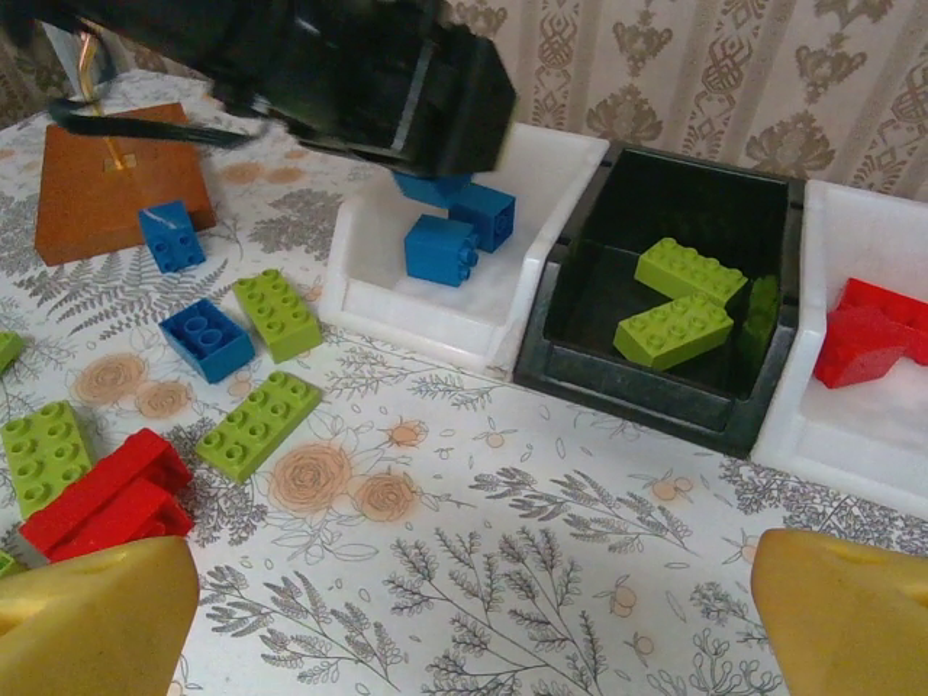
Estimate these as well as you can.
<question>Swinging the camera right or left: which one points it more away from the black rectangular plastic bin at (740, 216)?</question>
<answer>Left.</answer>
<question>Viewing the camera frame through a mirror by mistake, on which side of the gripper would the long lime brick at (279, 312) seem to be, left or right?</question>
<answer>Right.</answer>
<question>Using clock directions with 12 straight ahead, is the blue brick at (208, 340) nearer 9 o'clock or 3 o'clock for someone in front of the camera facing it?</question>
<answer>3 o'clock.</answer>
